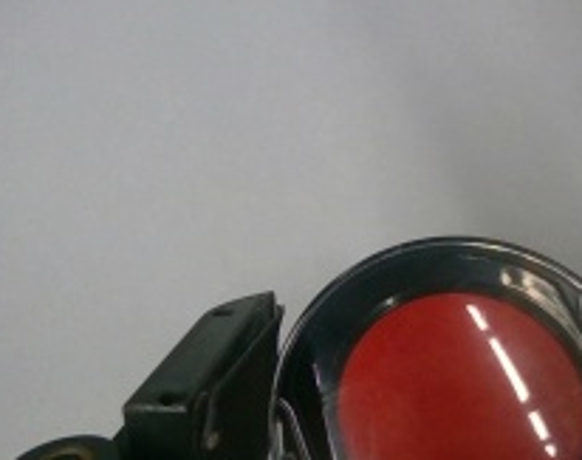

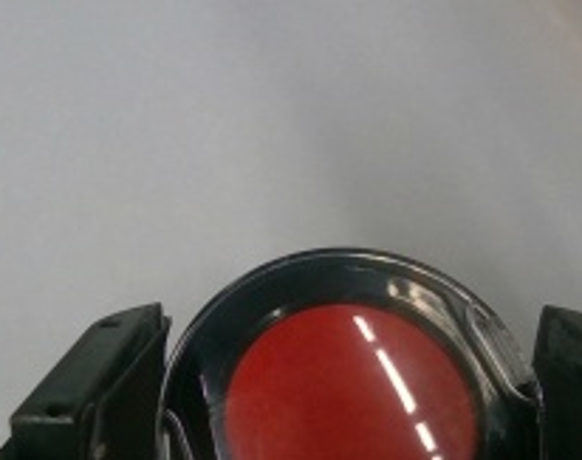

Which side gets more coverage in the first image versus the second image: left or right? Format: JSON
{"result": "left"}

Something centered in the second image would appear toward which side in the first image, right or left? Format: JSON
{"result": "right"}

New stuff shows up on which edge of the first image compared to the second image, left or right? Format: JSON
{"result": "left"}

